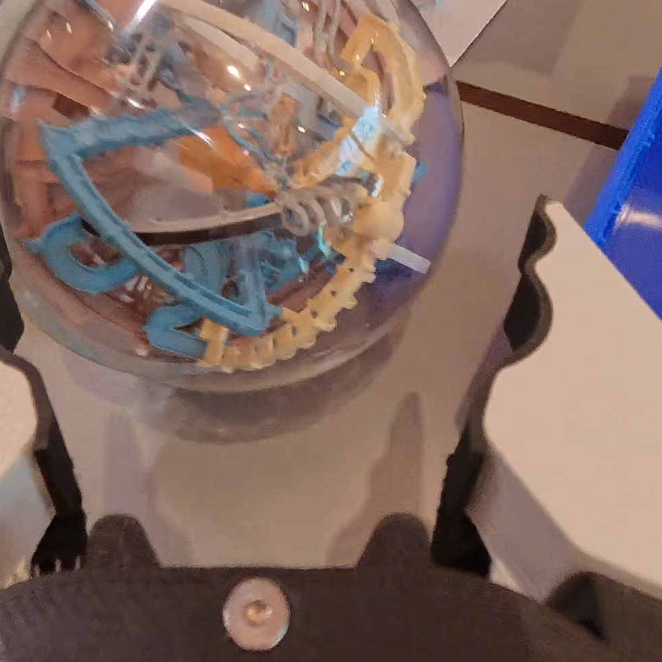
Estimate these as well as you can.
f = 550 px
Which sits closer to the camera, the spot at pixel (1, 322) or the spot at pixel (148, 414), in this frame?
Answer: spot at pixel (1, 322)
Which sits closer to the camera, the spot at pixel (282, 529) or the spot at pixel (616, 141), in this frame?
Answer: spot at pixel (282, 529)
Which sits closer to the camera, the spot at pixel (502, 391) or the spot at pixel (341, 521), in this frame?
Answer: spot at pixel (502, 391)
